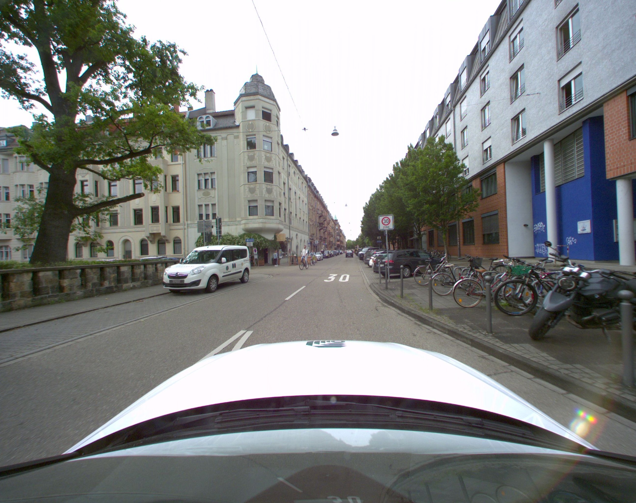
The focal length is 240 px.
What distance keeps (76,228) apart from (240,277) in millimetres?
10346

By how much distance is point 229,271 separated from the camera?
1026cm

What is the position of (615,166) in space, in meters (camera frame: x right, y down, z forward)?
(12.15, -3.40, 9.87)

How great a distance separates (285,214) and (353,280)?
2330 centimetres

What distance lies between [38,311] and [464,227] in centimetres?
2799

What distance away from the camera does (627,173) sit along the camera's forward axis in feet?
31.3

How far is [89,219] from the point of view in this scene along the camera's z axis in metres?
12.8

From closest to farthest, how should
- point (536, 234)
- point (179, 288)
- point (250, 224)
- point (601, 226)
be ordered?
point (179, 288) < point (601, 226) < point (536, 234) < point (250, 224)

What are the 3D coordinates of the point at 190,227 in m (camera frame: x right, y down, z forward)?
(-15.41, -2.60, 27.84)

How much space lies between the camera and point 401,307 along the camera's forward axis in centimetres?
609

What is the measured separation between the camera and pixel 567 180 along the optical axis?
43.5 feet

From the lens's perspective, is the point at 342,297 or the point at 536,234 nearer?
the point at 342,297

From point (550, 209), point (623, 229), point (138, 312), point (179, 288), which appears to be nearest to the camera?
point (138, 312)

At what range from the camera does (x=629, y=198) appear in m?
10.9

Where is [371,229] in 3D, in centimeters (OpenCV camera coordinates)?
(980, -407, 4779)

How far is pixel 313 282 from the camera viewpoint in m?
11.9

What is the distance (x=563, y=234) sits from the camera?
1329cm

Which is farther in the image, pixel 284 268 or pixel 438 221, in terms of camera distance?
pixel 284 268

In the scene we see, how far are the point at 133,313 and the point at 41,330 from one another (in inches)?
61.4

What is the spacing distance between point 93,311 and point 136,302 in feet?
3.68

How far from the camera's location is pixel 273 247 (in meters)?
27.6

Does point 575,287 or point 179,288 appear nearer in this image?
point 575,287

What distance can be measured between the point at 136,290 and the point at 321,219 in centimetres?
6310
